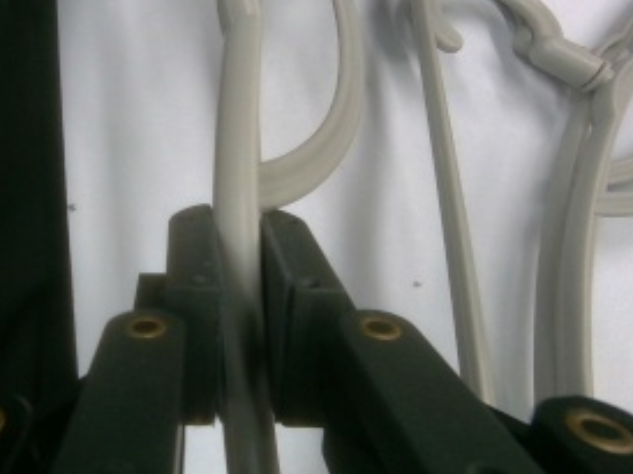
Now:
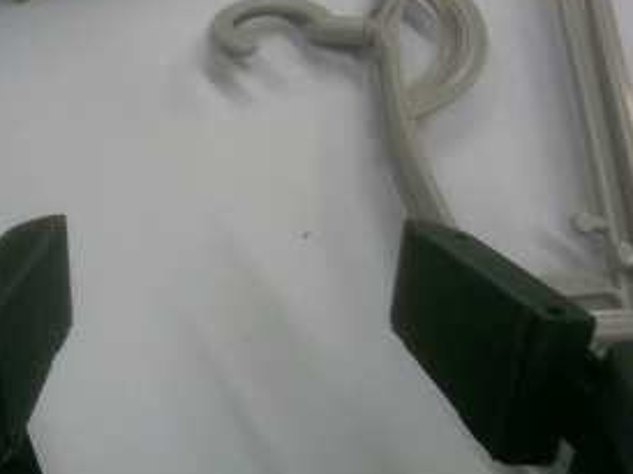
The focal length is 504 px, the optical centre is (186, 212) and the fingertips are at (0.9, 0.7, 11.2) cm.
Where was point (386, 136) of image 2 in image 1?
[557, 213]
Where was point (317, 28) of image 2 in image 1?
[539, 49]
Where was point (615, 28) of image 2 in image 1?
out of view
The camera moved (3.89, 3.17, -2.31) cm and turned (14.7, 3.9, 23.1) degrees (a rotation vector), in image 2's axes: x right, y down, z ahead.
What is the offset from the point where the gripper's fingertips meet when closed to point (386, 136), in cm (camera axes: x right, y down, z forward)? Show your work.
In image 1: (557, 213)
Lens distortion: small
With the camera's turn undone = (557, 213) rotated by (-14.7, -3.9, -23.1) degrees = (504, 204)
Disparity in x = 504 - 386 = 118 px
Pixels from centre = 504 - 186 = 318 px
Depth = (focal length * move right - pixels from centre * move ahead) / disparity = (504 * 3.89 - 318 * (-2.31)) / 118 = (1960.56 - (-734.58)) / 118 = 2695.14 / 118 = 22.8 cm
Right of the camera = (x - centre x) * depth / focal length = (386 - 186) * 22.8 / 504 = 9.0 cm
Down from the camera = (y - centre y) * depth / focal length = (136 - 212) * 22.8 / 504 = -3.4 cm
From the fingertips = (right, down, depth) - fingertips = (9.0, -3.4, 22.8) - (0.9, 0.7, 11.2) = (8.1, -4.1, 11.6) cm
Between the fingers? no
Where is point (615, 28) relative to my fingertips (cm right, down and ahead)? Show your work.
In image 1: out of view, so can't triangulate
Depth by eye: about 24.7 cm
Right of the camera: about 21.2 cm
Down from the camera: about -9.1 cm
From the fingertips = (right, down, depth) - fingertips = (21.2, -9.1, 24.7) - (0.9, 0.7, 11.2) = (20.3, -9.8, 13.5) cm
Between the fingers? no
